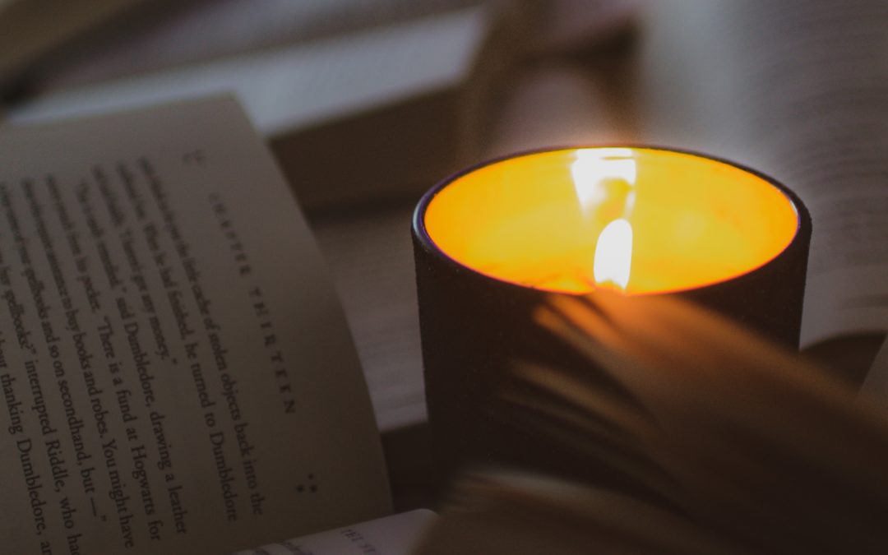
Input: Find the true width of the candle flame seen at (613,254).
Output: 8 millimeters
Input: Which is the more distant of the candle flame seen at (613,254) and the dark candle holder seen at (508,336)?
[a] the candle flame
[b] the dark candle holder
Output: a
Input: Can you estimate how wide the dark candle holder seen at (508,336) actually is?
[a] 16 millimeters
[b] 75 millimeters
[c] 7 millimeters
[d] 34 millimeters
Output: b
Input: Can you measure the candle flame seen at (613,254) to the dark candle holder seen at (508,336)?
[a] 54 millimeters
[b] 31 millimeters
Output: a
